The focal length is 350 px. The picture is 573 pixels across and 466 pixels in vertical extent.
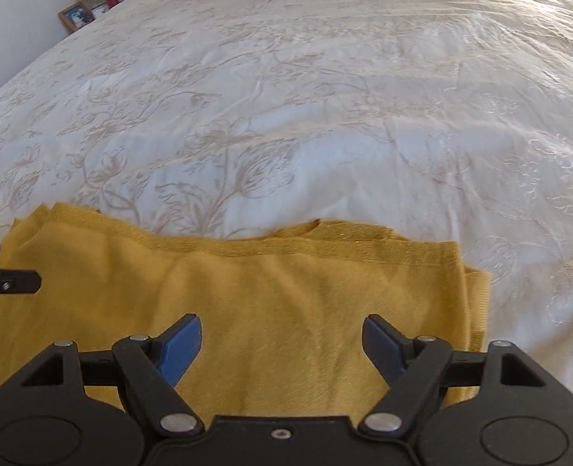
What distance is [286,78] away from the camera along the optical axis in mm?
382

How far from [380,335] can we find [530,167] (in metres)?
0.233

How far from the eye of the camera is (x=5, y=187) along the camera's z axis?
36.6 cm

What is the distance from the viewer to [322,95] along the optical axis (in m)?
0.344

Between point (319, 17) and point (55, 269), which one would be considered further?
point (319, 17)

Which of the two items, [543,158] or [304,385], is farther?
[543,158]

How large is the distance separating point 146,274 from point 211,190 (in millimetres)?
90

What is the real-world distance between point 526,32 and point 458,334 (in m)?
0.626

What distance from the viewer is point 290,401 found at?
0.161 m

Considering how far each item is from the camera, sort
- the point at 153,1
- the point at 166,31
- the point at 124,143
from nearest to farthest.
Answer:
1. the point at 124,143
2. the point at 166,31
3. the point at 153,1

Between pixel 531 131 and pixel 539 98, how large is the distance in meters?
0.085

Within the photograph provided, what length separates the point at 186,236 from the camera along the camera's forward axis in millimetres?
251

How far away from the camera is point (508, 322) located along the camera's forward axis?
173 mm

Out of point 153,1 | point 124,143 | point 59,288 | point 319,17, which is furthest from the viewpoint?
point 153,1

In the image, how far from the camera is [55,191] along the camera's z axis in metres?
0.335

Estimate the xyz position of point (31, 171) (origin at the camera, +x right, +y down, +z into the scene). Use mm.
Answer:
(-346, -86, 371)

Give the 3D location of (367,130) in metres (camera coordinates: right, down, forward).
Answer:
(0.070, -0.089, 0.286)

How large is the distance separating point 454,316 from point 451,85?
0.279m

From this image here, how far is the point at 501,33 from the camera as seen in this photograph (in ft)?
1.439

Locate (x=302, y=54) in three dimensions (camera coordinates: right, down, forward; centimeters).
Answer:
(2.3, -24.5, 43.0)

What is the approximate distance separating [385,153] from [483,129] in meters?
0.104

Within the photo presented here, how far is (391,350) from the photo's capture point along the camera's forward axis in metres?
0.101

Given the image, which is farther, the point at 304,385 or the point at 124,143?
the point at 124,143
